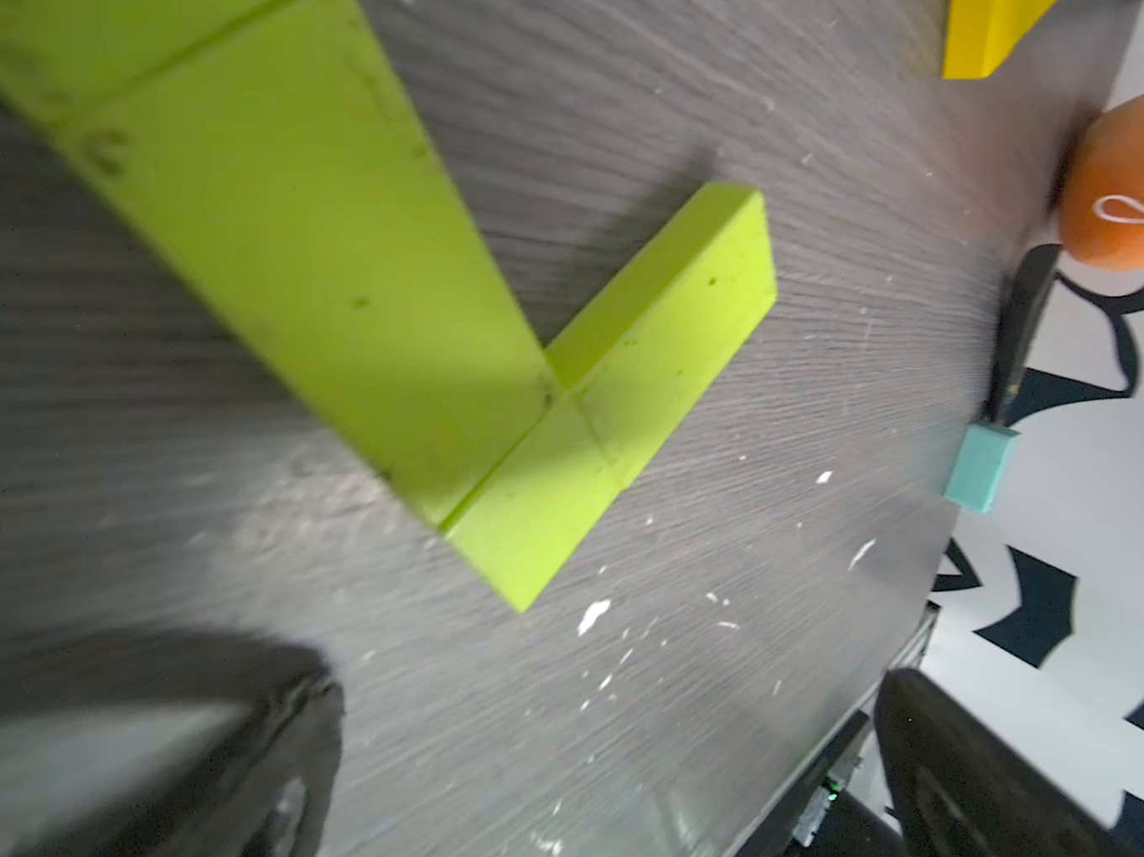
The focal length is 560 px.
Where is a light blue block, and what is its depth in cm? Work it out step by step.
Pixel: (983, 453)
Opposite edges: (964, 507), (995, 425)
Size in the image = √((995 − 964)² + (507 − 425)²) = 88 px
Real size ≈ 6.5 cm
Distance from the camera = focal length × real size / size in the image = 560 × 6.5 / 88 = 41.4 cm
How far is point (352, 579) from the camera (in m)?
0.093
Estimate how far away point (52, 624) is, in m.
0.066
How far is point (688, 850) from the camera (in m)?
0.263
